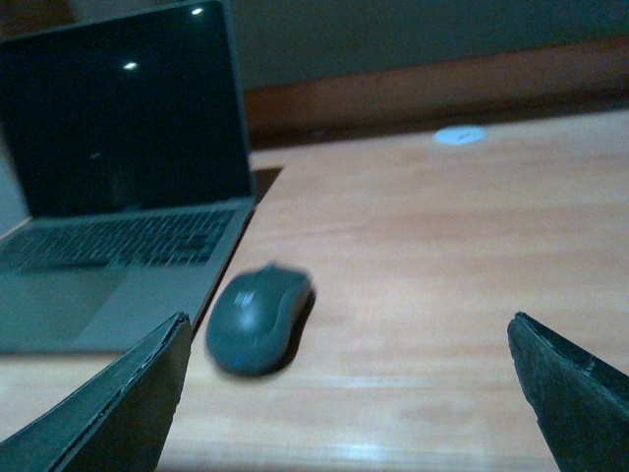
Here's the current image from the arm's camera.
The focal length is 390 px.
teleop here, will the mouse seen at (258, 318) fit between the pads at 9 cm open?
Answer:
yes
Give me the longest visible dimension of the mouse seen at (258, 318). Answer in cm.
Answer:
approximately 8.1 cm
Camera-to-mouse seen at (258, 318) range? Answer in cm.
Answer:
approximately 24.5 cm
